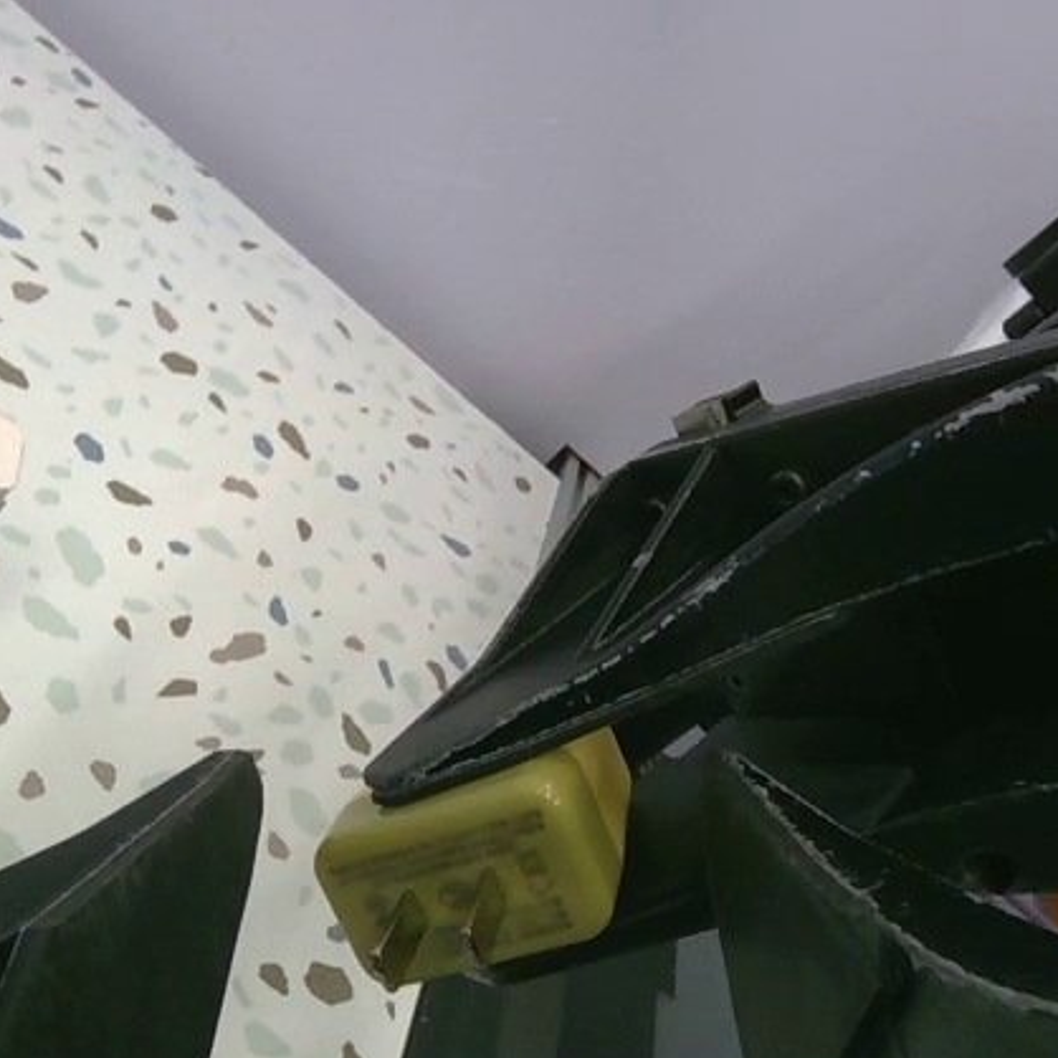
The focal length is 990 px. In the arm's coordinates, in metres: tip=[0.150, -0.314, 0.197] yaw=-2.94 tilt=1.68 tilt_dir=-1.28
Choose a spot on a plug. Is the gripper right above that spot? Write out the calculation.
Plug: pixel (477, 866)
Spot straight below the gripper: (478, 773)
Offset right in the image ≈ 0.002 m
Offset up in the image ≈ -0.014 m
Image right, in the arm's axes = (cos(yaw), sin(yaw)) = (cos(-2.94), sin(-2.94)) = (-0.980, -0.200)
Image up, in the arm's axes = (-sin(yaw), cos(yaw)) = (0.200, -0.980)
Move = offset right · image right + offset up · image up = 0.002 · (-0.980, -0.200) + (-0.014) · (0.200, -0.980) = (-0.005, 0.013) m
New position = tip + move = (0.150, -0.314) + (-0.005, 0.013) = (0.145, -0.301) m
Distance to move = √((-0.005)² + 0.013²) = 0.014 m
Lined up (within 0.02 m)? 0.014 < 0.02, so yes
